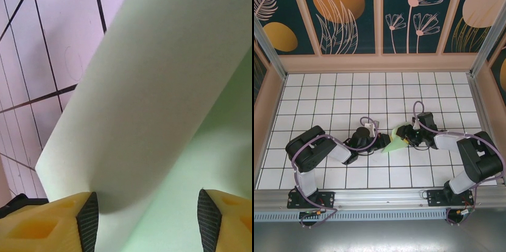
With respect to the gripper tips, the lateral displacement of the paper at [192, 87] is 1.5 centimetres right.
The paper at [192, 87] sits 8.3 centimetres from the camera.
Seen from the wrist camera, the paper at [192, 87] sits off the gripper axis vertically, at 4.3 centimetres up.
